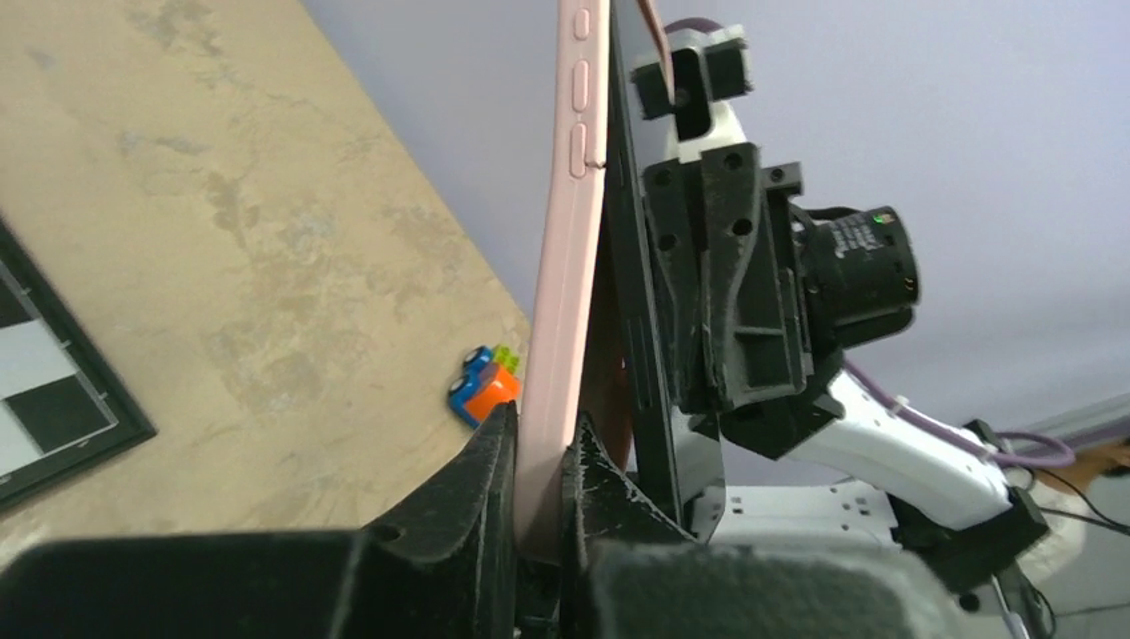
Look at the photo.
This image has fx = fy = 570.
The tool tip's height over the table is 31.0 cm.
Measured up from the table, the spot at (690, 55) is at 37.4 cm.
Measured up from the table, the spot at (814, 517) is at 26.6 cm.
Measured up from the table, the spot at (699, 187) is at 35.3 cm.
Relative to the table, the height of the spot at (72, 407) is 2.0 cm.
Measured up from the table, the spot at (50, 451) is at 2.1 cm.
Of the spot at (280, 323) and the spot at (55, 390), the spot at (55, 390) is higher.
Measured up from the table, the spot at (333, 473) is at 0.0 cm.
